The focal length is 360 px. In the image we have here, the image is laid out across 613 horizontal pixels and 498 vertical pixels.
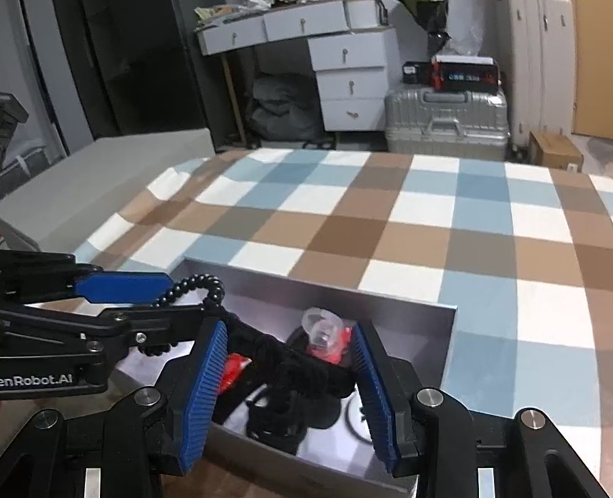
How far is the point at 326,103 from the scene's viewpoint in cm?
159.1

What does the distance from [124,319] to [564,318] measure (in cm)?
28.1

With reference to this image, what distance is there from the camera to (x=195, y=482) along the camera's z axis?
0.17 meters

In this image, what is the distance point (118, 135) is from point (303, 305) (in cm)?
268.4

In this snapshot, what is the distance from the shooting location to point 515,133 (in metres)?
1.24

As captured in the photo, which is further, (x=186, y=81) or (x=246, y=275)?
(x=186, y=81)

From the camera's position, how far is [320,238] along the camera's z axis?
1.134ft

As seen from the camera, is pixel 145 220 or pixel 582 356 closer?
pixel 582 356

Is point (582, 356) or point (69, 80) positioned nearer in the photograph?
point (582, 356)

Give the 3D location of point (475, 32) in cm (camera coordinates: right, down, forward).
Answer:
(74.2, -92.2, 120.2)

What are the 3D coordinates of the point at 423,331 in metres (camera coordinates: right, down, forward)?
(0.064, 0.045, 0.184)

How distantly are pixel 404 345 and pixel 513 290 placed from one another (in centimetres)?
12.1

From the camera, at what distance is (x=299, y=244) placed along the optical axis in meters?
0.34

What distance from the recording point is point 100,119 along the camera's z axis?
7.569 ft

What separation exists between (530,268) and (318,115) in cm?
167.7

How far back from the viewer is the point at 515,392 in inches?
7.08

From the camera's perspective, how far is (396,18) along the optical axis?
4.988 ft

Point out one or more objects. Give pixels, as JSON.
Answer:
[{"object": "black fuzzy band", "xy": [281, 355]}]
